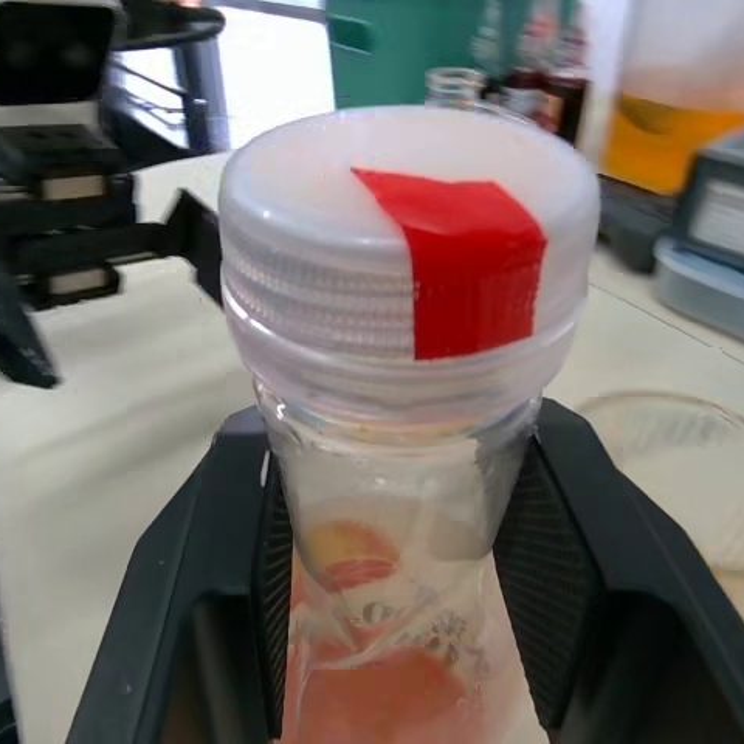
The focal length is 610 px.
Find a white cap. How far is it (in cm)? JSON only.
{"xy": [320, 285], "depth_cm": 5.5}
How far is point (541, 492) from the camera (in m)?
0.069
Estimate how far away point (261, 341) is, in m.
0.062
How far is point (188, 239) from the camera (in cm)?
23.2
